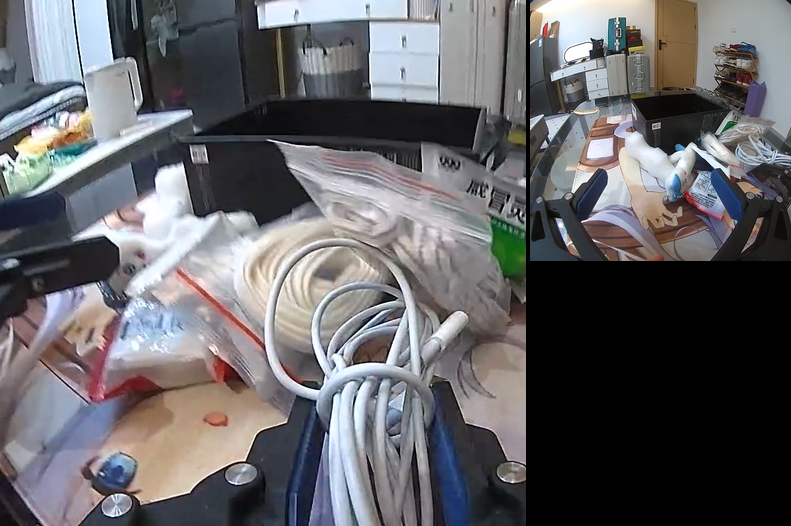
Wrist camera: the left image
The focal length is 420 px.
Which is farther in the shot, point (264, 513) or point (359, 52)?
point (359, 52)

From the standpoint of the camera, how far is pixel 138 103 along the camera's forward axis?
1.23 m

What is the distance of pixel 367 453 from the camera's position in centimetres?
8.5

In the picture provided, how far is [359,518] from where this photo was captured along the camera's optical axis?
0.237ft

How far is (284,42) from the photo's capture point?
2.21m

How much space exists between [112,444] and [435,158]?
18.5 cm

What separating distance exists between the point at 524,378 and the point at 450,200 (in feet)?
0.27

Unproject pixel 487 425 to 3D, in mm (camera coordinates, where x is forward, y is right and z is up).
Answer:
(132, 81, -61)

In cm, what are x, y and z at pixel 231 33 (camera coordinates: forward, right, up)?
(214.4, -25.2, 128.8)

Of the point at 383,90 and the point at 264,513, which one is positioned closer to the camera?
the point at 264,513

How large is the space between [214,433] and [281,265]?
7.0 centimetres

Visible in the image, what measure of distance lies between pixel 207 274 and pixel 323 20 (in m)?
2.09

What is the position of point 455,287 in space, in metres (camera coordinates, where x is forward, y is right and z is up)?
(0.135, 0.067, -0.008)

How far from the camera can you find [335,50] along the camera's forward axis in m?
1.92

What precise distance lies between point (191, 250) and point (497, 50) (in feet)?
6.07

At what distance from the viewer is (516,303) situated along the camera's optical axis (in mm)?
185

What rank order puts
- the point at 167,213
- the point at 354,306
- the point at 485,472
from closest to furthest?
the point at 485,472
the point at 354,306
the point at 167,213

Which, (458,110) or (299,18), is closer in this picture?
(458,110)

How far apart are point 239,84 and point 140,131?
1339 millimetres

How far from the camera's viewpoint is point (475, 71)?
1.55m

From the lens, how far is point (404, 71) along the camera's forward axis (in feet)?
5.79

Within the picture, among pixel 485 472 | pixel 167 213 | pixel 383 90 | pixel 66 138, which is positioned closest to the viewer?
pixel 485 472

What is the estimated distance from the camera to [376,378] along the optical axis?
0.318ft
